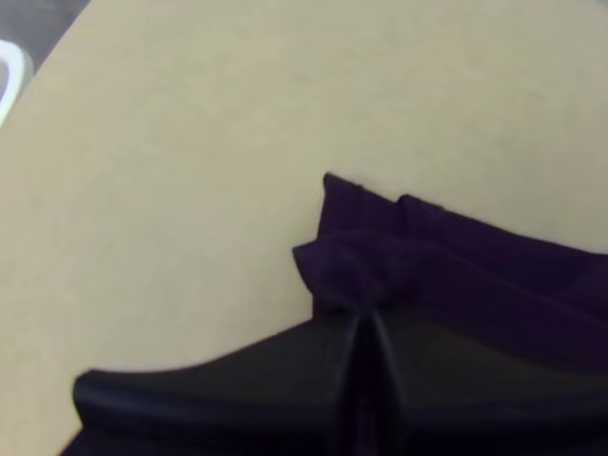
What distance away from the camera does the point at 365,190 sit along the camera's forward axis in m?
0.213

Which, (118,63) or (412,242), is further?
(118,63)

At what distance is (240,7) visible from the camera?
0.251m

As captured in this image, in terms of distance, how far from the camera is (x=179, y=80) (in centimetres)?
23.6

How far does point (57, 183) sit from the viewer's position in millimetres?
219

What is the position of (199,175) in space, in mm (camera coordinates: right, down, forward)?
(-56, -27, 218)

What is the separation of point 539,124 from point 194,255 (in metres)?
0.214

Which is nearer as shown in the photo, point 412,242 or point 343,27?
point 412,242

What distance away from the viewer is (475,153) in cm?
22.0

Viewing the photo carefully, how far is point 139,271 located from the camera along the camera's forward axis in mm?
204

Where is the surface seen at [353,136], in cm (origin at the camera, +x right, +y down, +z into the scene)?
(2.6, -4.9, 22.3)

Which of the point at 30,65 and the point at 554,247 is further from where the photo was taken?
the point at 30,65

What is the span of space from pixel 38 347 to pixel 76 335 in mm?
29

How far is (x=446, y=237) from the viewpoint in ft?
0.661

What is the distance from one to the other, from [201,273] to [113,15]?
0.200 m

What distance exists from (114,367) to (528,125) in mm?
269

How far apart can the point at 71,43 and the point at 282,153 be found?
184 millimetres

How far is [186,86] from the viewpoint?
23.4 centimetres

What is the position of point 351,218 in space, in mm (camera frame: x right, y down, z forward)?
(23, -5, 209)

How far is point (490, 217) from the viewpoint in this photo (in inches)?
8.22

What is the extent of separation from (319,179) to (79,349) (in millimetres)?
157
